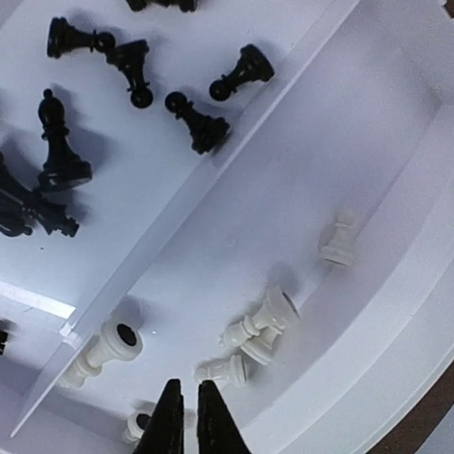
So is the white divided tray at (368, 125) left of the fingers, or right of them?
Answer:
right
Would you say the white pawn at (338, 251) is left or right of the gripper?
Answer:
right
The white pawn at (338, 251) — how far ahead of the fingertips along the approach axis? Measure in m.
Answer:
0.058 m
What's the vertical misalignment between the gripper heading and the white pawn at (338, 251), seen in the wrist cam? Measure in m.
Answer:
0.018 m up
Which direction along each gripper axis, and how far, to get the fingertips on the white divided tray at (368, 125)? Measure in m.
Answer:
0.082 m right, 0.075 m up, 0.074 m forward
